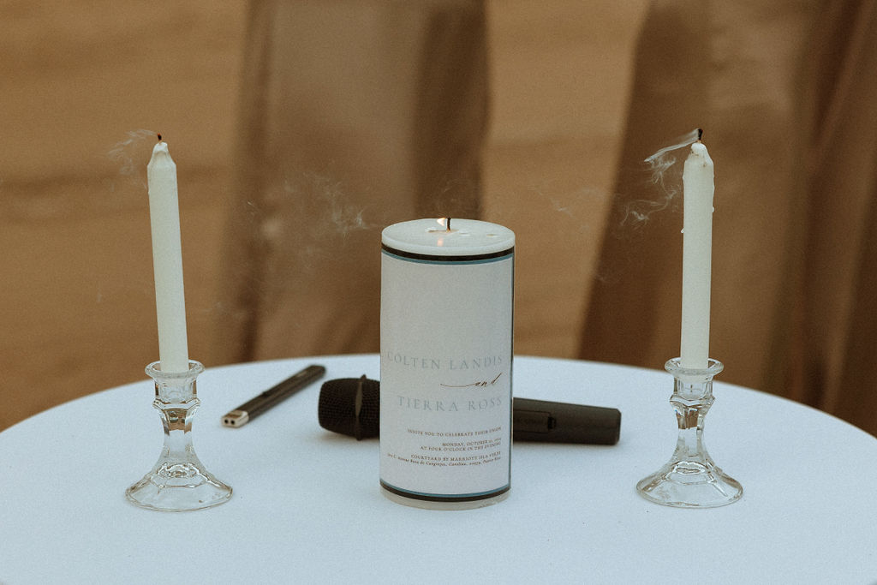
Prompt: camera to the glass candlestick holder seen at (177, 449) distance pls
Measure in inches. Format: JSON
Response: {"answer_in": 39.9}

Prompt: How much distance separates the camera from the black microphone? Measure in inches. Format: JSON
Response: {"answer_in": 43.0}

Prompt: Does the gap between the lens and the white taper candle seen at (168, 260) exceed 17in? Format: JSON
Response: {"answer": true}

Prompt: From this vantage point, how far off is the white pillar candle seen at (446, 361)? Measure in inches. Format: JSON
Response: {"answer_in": 38.2}

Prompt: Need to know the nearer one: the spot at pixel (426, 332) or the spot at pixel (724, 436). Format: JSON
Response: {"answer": "spot at pixel (426, 332)"}

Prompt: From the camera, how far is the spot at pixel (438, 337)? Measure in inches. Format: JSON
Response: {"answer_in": 38.1}

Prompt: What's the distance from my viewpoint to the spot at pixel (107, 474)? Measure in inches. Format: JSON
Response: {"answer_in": 41.2}

